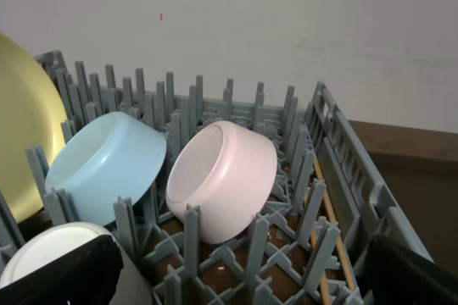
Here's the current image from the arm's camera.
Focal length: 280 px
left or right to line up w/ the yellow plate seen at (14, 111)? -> left
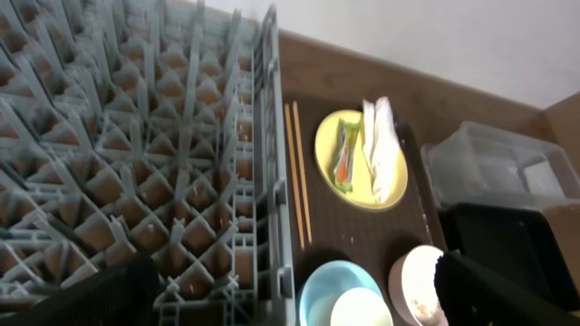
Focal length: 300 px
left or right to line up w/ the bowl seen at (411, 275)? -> right
